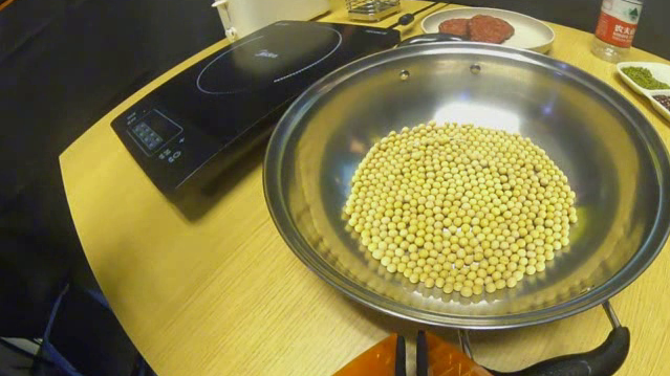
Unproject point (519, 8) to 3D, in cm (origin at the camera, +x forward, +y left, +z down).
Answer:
(51.5, -34.5, -42.3)

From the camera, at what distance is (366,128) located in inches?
10.94

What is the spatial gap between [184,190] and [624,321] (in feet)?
1.124

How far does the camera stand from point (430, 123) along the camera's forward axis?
0.931 ft

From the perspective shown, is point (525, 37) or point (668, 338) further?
point (525, 37)

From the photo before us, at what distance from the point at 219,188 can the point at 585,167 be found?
0.321 meters

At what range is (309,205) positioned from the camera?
22.0 cm

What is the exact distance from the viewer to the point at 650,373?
4.15 inches

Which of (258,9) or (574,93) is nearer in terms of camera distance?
(574,93)

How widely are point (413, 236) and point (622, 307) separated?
0.517 feet

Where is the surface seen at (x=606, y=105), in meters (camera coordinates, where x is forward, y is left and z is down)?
(0.189, -0.203, -0.077)

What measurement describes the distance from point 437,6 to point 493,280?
2.152 ft

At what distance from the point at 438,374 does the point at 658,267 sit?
202 millimetres

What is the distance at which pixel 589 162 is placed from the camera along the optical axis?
0.201 metres

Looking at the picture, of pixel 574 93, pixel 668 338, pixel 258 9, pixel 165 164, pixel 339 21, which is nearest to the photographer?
pixel 668 338

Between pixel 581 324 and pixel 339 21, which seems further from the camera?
pixel 339 21

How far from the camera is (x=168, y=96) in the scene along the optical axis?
0.380 metres

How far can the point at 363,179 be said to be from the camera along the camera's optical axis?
25.8 cm

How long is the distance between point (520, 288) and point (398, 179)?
0.126 metres

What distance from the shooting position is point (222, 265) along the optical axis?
0.254 m

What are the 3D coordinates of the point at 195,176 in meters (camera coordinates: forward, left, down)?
(0.265, 0.117, -0.012)

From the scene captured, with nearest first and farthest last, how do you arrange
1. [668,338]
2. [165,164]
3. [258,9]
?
1. [668,338]
2. [165,164]
3. [258,9]

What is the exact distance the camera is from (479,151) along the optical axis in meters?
0.252
